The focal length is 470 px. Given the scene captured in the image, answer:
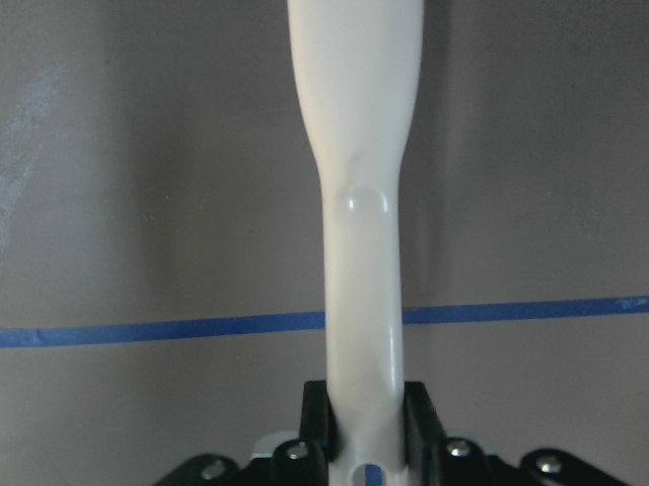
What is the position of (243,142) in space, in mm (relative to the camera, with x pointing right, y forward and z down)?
(-39, 213, -45)

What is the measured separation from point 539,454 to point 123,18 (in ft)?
0.70

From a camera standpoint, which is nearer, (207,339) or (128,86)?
(128,86)

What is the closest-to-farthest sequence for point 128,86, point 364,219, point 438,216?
1. point 364,219
2. point 128,86
3. point 438,216

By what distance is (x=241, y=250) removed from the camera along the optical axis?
0.750 ft

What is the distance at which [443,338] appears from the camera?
25.0 cm

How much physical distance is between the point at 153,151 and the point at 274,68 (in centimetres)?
6.6

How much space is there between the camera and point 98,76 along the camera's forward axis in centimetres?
20.1

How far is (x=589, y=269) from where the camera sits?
24.3 centimetres

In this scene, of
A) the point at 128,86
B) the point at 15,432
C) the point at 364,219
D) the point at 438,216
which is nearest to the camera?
the point at 364,219

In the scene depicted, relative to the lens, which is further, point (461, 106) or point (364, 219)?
point (461, 106)

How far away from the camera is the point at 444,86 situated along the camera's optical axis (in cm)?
20.9

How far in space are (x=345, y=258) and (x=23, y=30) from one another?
0.17 meters

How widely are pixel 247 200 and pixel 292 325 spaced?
6.9 cm

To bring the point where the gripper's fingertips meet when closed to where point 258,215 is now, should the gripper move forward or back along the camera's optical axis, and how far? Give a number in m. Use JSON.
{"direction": "forward", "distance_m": 0.063}

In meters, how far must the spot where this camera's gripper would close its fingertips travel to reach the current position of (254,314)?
0.10

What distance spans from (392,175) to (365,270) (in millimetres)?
33

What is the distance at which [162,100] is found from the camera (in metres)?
0.20

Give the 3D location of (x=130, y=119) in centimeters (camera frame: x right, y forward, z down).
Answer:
(-8.8, 20.7, -5.4)

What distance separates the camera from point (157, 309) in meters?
0.23

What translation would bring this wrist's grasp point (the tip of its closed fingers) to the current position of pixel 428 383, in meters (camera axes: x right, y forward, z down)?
(0.043, 0.097, 0.019)

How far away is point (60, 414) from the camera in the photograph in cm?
24.9

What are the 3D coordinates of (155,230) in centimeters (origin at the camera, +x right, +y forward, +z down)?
(-8.2, 22.3, -0.6)

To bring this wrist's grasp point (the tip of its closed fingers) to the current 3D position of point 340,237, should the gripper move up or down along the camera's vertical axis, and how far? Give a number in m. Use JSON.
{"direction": "up", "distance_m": 0.060}

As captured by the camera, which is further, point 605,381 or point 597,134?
point 605,381

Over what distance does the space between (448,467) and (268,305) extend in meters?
0.14

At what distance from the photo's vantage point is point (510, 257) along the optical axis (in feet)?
0.78
